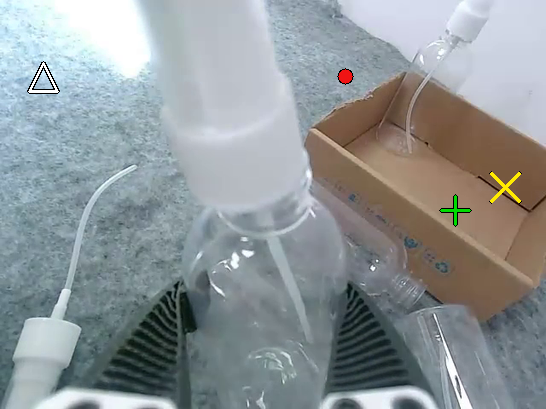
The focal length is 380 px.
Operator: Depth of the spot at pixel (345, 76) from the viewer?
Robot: 15.0 inches.
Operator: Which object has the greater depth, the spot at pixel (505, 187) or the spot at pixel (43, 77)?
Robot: The spot at pixel (505, 187).
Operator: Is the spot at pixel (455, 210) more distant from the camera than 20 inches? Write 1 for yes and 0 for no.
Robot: 0
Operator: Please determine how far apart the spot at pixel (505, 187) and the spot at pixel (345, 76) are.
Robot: 7.0 inches.
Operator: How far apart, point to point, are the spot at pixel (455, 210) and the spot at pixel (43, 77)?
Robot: 12.8 inches.
